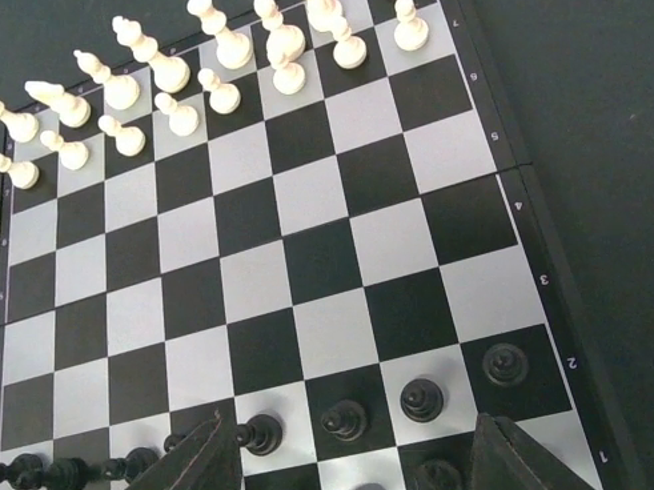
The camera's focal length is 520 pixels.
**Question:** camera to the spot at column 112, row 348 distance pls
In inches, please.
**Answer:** 9.6in

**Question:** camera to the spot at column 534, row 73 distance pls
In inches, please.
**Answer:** 9.3in

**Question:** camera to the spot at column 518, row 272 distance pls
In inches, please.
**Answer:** 7.7in

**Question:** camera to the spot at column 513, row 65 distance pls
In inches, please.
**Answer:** 9.5in

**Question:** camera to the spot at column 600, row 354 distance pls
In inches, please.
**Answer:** 7.1in

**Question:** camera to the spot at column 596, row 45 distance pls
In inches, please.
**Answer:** 9.1in

